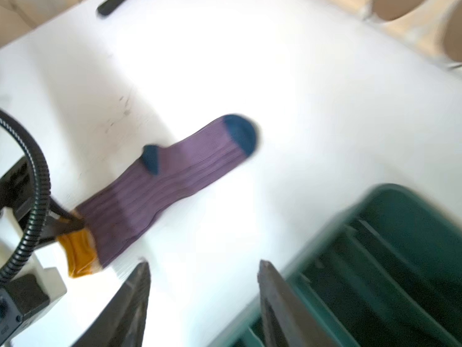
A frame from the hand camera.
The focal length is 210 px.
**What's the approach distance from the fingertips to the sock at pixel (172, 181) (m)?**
0.197

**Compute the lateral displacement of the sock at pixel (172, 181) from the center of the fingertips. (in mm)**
left by 42

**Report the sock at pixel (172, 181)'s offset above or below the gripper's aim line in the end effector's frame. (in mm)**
down by 83

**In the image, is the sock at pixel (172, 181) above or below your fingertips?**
above

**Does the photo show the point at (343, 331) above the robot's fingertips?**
no

